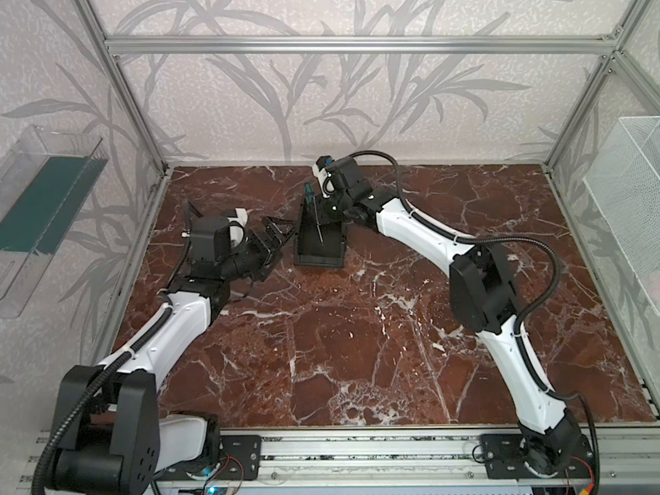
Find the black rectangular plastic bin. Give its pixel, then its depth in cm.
(333, 259), 98.0 cm
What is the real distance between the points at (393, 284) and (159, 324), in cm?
58.0
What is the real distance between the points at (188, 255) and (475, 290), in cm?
45.3
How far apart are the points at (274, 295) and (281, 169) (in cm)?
41.5
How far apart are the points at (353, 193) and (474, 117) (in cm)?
55.4
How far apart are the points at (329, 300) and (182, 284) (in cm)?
40.0
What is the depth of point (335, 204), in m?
0.857
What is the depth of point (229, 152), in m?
1.250
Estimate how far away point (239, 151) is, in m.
1.247
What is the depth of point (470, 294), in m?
0.591
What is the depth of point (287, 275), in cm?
100.1
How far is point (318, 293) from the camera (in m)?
0.970
